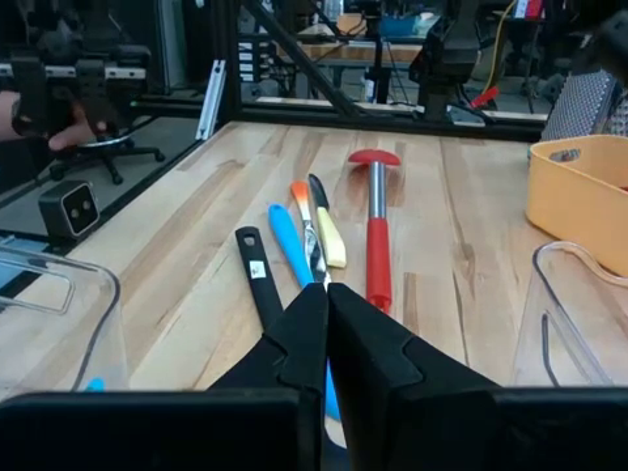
depth reading for the point at (395, 304) (millimetres): 354
farther target (the point at (217, 322), the point at (124, 264)): point at (124, 264)
the point at (366, 186) ↔ the point at (217, 322) distance (millimetres): 292
the point at (514, 24) distance from lens (millimetres): 3476
3D distance between the point at (124, 264) and the point at (170, 329) (millimetres): 103
how much farther the point at (401, 185) is than the point at (170, 329) (millimetres): 235
the point at (366, 186) camera depth (millimetres): 548
